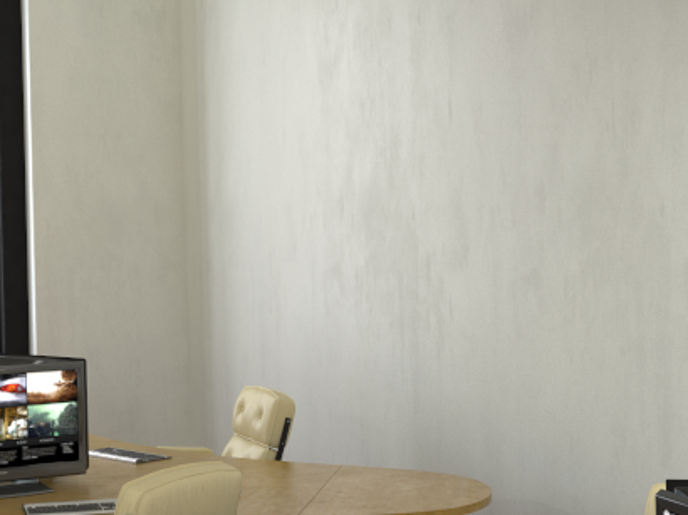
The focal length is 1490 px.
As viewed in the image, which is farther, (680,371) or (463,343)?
(463,343)

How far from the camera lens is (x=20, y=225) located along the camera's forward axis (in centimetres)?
1062

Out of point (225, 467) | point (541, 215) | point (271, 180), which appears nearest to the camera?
point (225, 467)

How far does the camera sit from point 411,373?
26.4 feet

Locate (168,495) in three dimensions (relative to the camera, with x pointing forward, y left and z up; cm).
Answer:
(519, 62, -83)

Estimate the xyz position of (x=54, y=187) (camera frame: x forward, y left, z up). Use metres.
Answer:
(10.54, 2.08, 0.51)

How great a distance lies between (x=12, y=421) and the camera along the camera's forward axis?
644 centimetres

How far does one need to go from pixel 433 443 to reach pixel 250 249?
253 cm

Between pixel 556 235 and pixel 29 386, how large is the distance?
2450 mm

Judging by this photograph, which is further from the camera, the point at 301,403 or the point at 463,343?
the point at 301,403

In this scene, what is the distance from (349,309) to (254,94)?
1.87 meters

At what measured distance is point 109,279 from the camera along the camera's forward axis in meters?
10.7

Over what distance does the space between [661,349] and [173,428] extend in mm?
5455

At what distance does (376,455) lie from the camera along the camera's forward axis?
8.44 meters

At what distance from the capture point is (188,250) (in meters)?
10.9

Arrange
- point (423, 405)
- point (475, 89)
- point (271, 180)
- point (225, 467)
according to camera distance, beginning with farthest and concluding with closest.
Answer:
point (271, 180) > point (423, 405) > point (475, 89) > point (225, 467)

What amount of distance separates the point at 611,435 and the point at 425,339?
5.16 ft

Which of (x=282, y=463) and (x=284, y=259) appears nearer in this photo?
(x=282, y=463)

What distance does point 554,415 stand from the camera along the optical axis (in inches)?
272

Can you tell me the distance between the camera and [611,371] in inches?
257

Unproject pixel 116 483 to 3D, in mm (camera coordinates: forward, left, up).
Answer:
(6634, 1023, -1016)

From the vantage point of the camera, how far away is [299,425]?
9329 mm

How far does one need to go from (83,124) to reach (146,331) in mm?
1585
